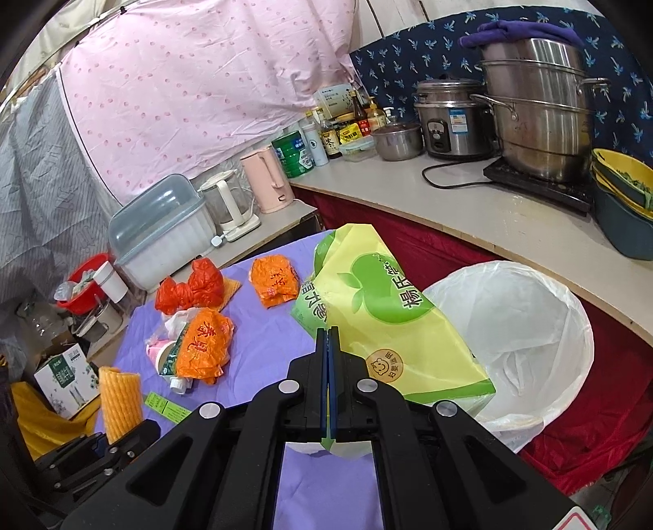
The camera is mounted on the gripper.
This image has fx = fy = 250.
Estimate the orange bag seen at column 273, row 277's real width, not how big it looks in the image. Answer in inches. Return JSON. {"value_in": 3.4}
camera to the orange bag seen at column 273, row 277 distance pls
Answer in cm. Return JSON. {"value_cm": 49.1}
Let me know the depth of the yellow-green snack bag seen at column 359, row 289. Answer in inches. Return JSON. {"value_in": 5.4}
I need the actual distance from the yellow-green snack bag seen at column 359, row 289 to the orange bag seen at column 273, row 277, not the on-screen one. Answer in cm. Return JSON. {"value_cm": 37.7}
